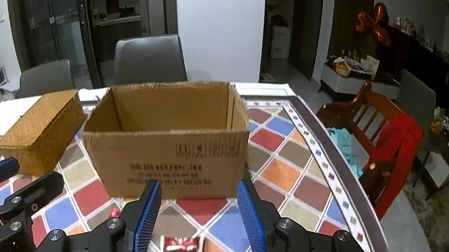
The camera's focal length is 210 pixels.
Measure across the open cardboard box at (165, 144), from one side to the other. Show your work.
Physical size ≈ 20.5 cm
Edges: (164, 83), (166, 199)
Size in pixels = sqrt((166 - 164)^2 + (199 - 83)^2) = 116 px
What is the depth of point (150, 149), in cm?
26.3
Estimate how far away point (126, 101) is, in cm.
38.0
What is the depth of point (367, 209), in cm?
28.0
